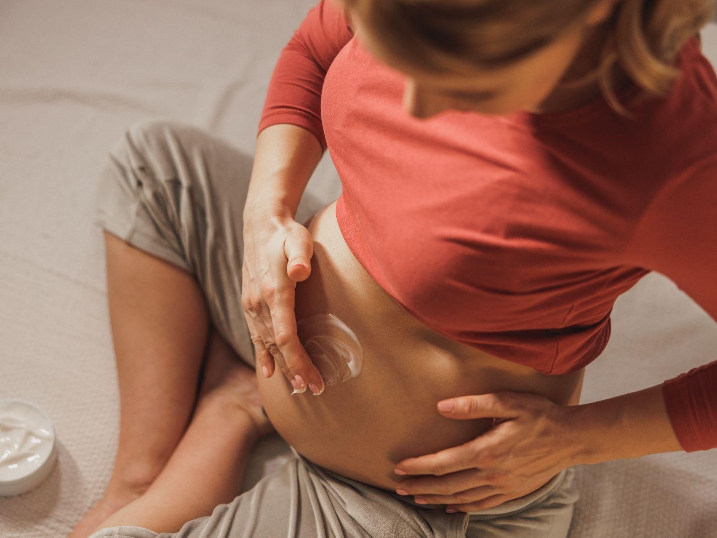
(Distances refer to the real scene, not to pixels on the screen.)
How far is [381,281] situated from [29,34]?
3.98 feet

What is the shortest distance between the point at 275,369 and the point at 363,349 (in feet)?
0.46

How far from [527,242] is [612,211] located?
0.07m

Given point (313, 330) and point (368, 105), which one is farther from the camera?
point (313, 330)

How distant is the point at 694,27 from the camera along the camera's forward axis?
1.48 feet

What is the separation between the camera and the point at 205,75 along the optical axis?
1.39 meters

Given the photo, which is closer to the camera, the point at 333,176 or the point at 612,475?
the point at 612,475

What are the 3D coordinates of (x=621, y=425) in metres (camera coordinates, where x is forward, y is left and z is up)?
(0.67, -0.28, -0.17)

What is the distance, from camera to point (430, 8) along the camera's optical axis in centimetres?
37

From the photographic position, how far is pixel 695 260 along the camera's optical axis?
1.59ft

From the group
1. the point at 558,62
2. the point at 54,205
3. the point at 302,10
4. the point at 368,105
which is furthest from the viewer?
the point at 302,10

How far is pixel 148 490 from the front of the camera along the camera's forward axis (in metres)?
0.84

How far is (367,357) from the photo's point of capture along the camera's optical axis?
0.69m

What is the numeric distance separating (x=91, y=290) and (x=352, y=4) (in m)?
0.82

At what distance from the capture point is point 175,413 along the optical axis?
0.92 metres

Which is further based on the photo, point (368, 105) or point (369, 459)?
point (369, 459)

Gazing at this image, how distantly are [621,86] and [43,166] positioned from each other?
1.08 m

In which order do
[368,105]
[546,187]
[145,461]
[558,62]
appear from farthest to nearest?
[145,461] → [368,105] → [546,187] → [558,62]

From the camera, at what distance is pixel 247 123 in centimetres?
130

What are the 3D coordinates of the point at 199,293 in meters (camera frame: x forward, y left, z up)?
(0.96, 0.24, -0.04)

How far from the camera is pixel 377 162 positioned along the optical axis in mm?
600

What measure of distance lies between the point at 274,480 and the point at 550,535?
35cm

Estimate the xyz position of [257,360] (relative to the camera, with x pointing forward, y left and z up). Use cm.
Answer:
(81, 13, -12)
